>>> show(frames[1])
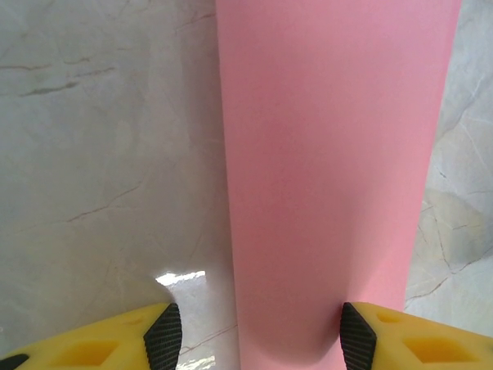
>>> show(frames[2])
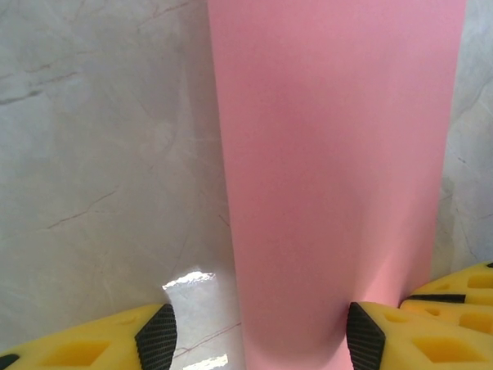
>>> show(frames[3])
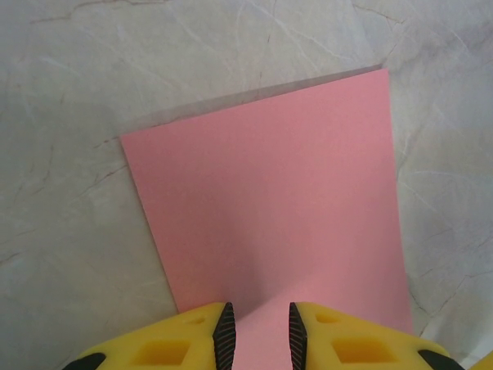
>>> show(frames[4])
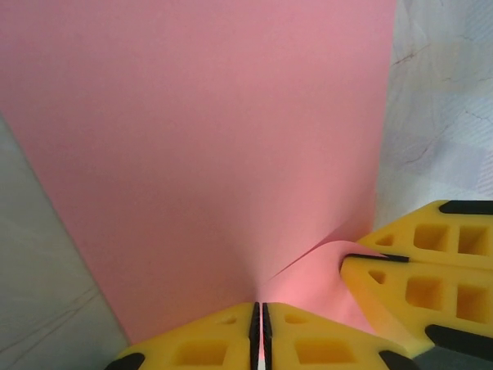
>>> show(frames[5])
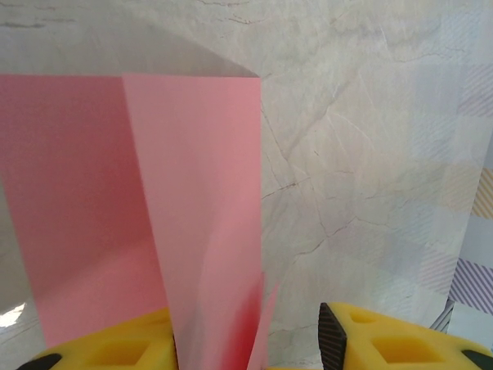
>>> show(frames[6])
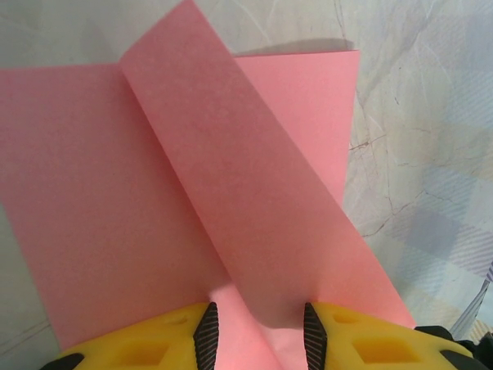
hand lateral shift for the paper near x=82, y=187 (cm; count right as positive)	-3.3
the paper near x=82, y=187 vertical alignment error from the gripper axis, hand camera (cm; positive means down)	-4.8
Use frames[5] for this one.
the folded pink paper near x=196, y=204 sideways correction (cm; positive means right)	-2.5
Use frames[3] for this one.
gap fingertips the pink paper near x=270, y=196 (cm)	3.6
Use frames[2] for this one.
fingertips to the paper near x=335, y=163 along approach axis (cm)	2.2
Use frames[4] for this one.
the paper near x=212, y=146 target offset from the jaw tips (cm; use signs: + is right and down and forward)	(-1.0, -5.3, -0.6)
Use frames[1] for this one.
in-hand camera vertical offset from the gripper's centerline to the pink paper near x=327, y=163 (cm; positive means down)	-3.9
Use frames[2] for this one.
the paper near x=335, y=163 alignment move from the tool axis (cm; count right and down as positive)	(2.3, -3.9)
